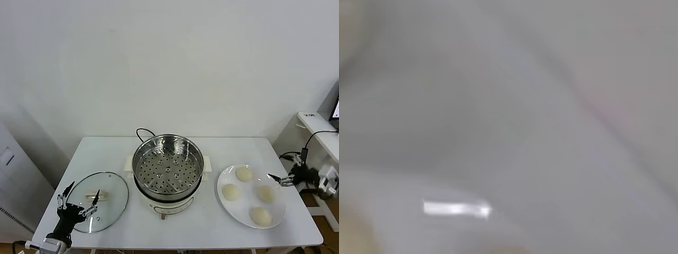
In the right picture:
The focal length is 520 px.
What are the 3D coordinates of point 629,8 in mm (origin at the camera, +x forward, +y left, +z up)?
(602, -143, 138)

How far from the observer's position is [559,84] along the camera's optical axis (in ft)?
2.277

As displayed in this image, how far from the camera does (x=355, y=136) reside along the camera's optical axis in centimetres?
49.5

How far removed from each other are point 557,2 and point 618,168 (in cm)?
22.8

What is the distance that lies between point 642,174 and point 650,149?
0.109 feet

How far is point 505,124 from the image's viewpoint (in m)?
0.590

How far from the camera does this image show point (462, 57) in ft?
2.132

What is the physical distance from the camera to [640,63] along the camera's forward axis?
2.005ft

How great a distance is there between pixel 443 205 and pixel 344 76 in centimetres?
17.7

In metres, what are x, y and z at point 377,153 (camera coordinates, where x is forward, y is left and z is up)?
(0.489, 0.116, -0.025)

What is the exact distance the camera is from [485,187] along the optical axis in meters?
0.511

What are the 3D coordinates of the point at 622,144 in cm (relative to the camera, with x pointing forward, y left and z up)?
(65.9, -14.8, -2.2)

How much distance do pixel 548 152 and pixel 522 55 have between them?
0.171 meters

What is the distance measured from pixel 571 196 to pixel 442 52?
9.13 inches

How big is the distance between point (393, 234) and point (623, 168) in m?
0.309

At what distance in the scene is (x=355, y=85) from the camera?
1.778ft

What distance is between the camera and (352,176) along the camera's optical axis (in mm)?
458

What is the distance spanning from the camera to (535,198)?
0.529 m
